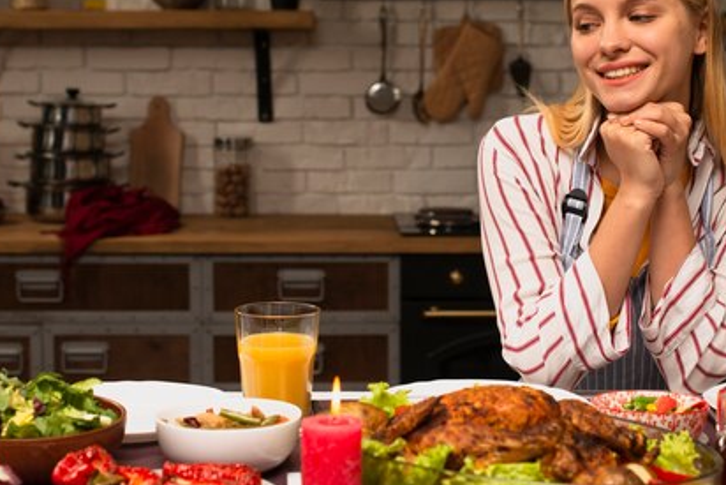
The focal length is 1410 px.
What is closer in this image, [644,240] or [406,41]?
[644,240]

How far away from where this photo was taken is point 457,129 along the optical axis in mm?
4629

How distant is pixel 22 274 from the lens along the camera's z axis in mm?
3990

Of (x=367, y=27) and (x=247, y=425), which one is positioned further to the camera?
(x=367, y=27)

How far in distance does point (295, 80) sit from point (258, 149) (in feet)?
0.84

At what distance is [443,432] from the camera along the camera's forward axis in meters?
1.48

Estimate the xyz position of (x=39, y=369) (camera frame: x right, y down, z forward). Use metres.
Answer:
(-0.91, 0.36, 4.03)

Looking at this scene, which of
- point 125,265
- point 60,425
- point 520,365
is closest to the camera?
point 60,425

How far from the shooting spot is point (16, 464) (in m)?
1.58

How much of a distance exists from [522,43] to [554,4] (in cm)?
16

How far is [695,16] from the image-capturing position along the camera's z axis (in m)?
2.32

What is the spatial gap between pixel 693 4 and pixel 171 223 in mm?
2183

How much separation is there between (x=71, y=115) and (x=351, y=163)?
0.92 metres

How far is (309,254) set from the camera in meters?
4.02

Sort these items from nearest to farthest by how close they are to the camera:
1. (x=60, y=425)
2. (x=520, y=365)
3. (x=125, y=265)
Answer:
(x=60, y=425) < (x=520, y=365) < (x=125, y=265)

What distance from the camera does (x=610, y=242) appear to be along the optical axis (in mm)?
2191

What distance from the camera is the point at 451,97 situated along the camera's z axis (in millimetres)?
4575

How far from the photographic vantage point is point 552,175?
7.89 feet

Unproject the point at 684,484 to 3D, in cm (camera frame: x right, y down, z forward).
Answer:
(32, 24, 140)

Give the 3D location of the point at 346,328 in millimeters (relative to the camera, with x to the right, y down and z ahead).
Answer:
(-47, 244, 4003)

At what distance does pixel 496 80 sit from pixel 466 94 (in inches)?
4.3

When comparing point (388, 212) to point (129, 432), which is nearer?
point (129, 432)

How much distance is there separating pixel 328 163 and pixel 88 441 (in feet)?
10.0
